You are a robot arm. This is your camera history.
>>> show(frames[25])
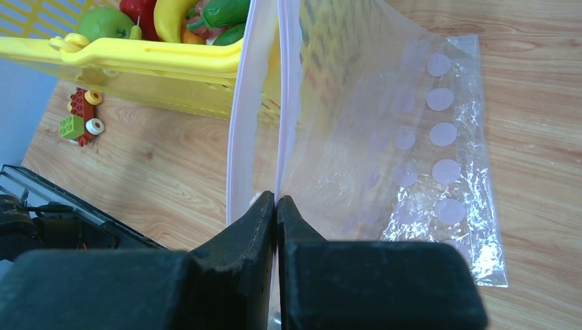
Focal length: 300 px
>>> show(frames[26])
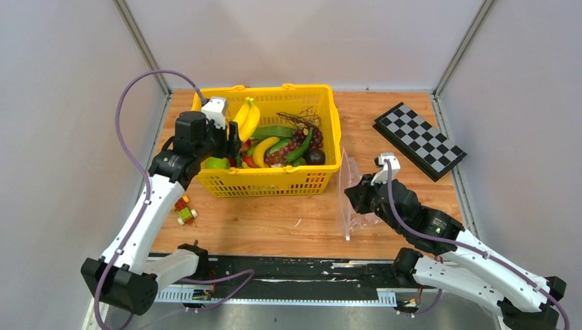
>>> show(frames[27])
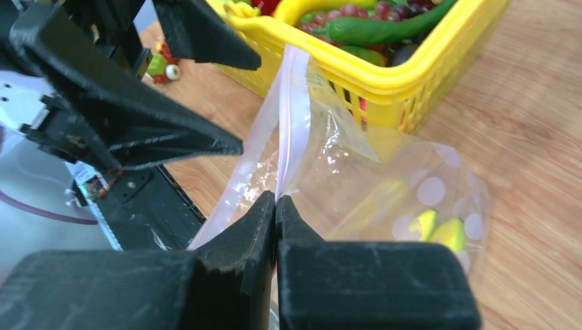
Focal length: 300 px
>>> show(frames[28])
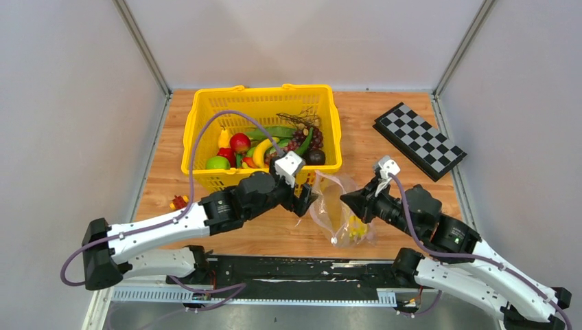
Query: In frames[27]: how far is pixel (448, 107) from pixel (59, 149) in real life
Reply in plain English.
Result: The 3D distance between pixel (59, 149) and pixel (448, 107) comes to 21.5 in.
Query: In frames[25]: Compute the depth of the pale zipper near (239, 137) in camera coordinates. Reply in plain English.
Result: The range from the camera to the pale zipper near (239, 137) is 5.3 in.
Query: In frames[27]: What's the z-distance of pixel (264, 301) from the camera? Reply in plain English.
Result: Pixel (264, 301) appears at a camera distance of 3.7 in.
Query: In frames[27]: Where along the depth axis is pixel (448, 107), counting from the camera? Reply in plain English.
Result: The camera depth at pixel (448, 107) is 15.8 in.
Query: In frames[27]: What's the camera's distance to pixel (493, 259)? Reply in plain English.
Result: Along the camera's viewing axis, pixel (493, 259) is 12.6 in out.
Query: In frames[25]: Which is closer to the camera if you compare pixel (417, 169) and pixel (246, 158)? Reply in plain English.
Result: Out of pixel (417, 169) and pixel (246, 158), closest to the camera is pixel (246, 158).
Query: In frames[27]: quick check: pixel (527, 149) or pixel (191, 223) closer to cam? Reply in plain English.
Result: Between pixel (527, 149) and pixel (191, 223), the lens is nearest to pixel (527, 149).
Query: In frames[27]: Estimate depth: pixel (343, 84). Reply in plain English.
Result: Seen from the camera, pixel (343, 84) lies at a depth of 7.9 in.
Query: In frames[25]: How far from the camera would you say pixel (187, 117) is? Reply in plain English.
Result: Pixel (187, 117) sits 18.2 in from the camera.
